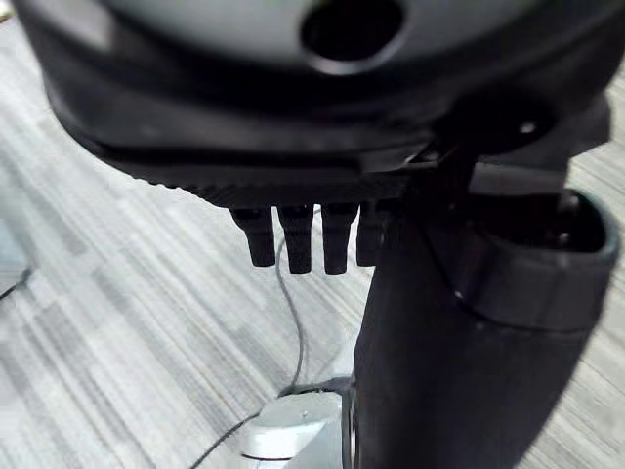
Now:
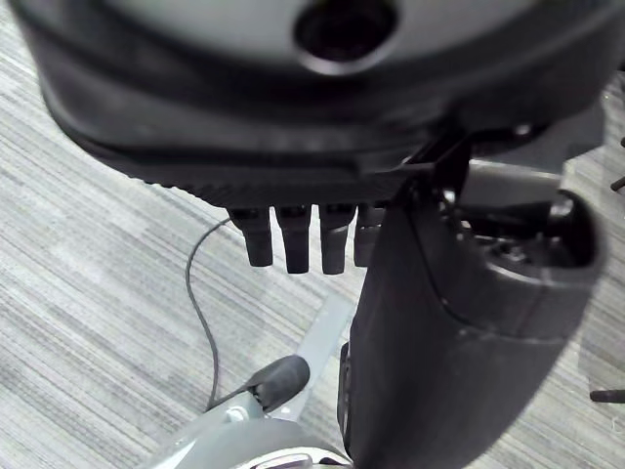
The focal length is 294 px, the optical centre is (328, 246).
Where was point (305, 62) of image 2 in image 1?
moved
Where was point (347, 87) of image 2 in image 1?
on the gripper
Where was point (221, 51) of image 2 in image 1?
on the gripper
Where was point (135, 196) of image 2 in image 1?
hidden
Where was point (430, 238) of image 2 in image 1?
on the gripper
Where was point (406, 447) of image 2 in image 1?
on the gripper
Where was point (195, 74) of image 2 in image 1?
on the gripper
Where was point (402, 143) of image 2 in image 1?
on the gripper
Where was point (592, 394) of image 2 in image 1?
out of view
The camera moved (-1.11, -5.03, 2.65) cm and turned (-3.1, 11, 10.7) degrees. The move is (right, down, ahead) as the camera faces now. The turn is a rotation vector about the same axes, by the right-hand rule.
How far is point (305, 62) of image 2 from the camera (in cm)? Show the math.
Same point in image 1: it moved, so can't triangulate
Estimated depth ≈ 3.9 cm
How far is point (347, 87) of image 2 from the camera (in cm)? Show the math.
Same point in image 1: it moves with the camera, so can't triangulate
Estimated depth ≈ 4.2 cm
